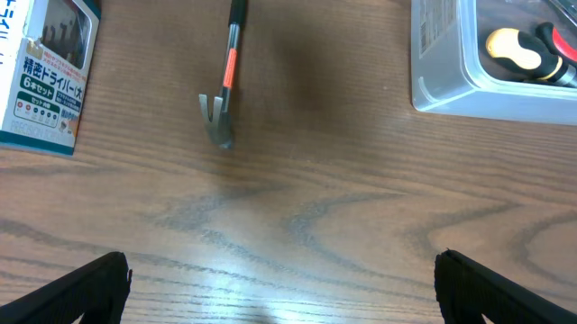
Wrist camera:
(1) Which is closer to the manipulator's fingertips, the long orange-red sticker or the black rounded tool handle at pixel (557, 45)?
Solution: long orange-red sticker
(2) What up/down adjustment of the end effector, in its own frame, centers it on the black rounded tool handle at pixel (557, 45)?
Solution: up: 2.0 inches
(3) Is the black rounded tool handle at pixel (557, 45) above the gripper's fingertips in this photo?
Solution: yes
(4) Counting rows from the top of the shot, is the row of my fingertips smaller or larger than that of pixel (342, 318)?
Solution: smaller
